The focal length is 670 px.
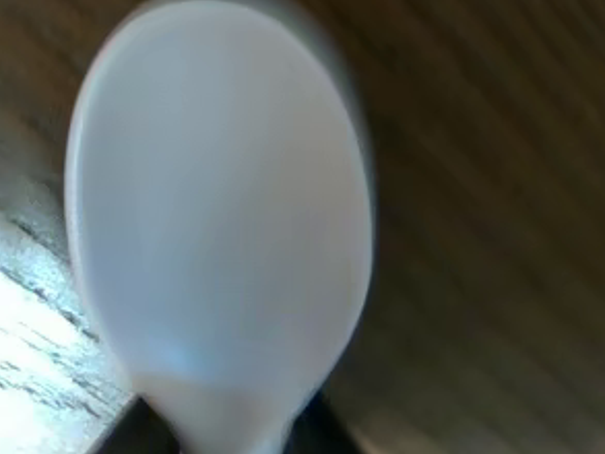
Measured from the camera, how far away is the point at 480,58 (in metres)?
0.073

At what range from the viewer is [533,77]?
75 mm

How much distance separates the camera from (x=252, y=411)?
0.087 meters

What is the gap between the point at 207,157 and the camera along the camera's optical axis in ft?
0.242

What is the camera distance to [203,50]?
6.9 centimetres

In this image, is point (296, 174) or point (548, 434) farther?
point (548, 434)

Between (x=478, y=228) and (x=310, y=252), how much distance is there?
0.021m

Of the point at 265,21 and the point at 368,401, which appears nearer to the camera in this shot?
the point at 265,21

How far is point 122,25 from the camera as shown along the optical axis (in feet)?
0.218

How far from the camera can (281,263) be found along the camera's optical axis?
7.9 centimetres

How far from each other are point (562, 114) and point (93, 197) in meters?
0.054

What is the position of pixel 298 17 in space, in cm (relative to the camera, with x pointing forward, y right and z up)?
(6.8, -0.1, 2.2)

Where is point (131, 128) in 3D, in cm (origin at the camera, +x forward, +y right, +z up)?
(7.2, -1.9, 1.1)

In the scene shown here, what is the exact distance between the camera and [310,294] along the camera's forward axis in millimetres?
81

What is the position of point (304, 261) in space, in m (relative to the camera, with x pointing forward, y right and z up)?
(0.079, 0.000, -0.004)

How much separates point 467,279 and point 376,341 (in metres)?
0.014

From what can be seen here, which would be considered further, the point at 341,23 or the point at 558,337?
the point at 558,337

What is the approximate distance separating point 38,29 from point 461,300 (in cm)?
6.1

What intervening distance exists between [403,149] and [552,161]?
18 mm

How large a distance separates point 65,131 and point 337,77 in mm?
30

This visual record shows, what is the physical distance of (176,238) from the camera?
0.253 ft
